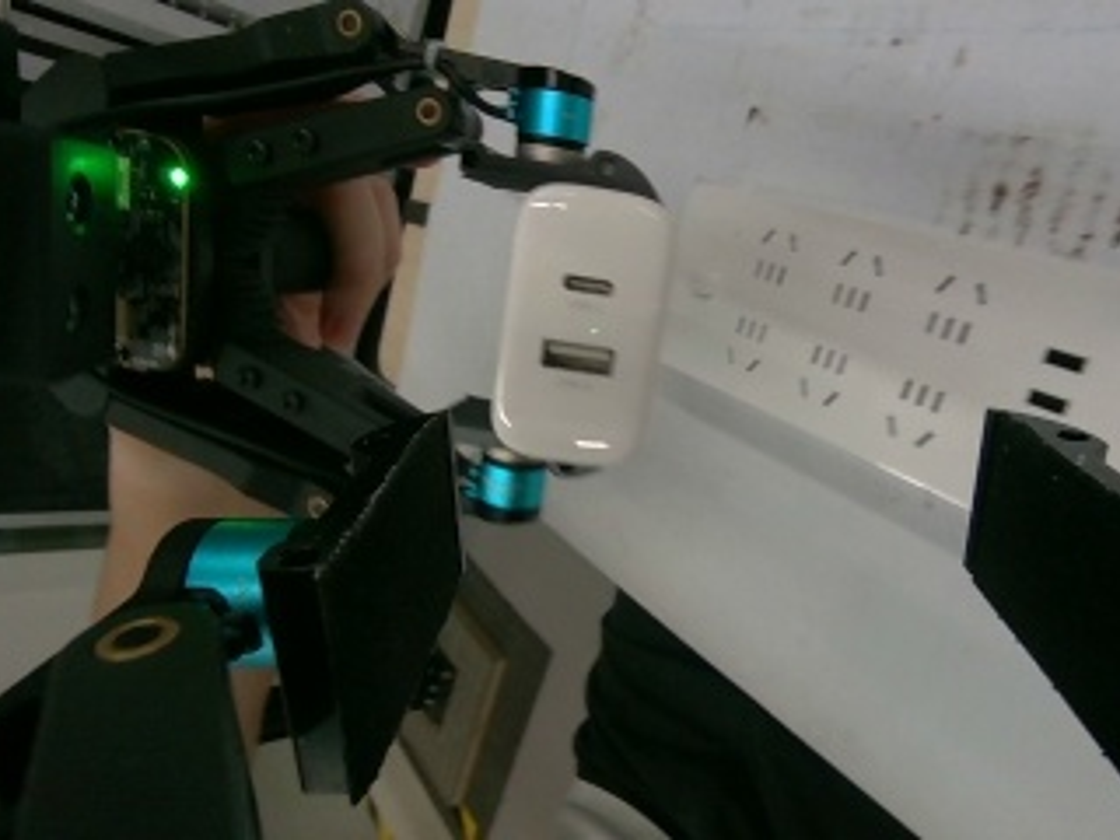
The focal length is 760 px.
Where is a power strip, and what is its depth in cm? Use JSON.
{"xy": [946, 358], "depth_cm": 26.8}
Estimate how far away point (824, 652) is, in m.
0.330
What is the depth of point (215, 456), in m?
0.162
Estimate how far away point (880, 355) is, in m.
0.286
